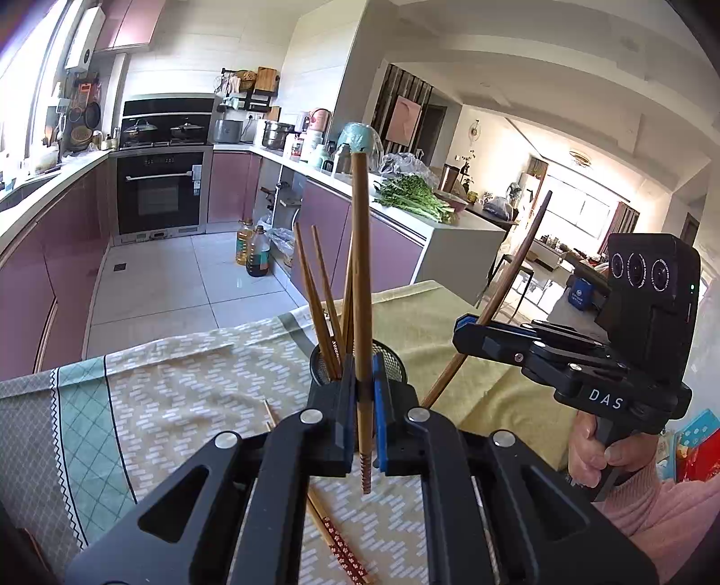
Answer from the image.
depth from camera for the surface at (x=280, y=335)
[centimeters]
The camera is 37.8 centimetres from the surface at (x=280, y=335).

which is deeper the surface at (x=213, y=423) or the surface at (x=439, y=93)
The surface at (x=439, y=93).

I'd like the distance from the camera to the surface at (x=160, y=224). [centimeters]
179.9 centimetres.

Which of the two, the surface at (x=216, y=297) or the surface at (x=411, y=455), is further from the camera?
The surface at (x=216, y=297), I'd say.

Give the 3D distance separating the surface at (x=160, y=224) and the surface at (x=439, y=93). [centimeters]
Roughly 419.3 centimetres.

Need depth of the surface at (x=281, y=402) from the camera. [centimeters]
It's about 28.9 centimetres away.

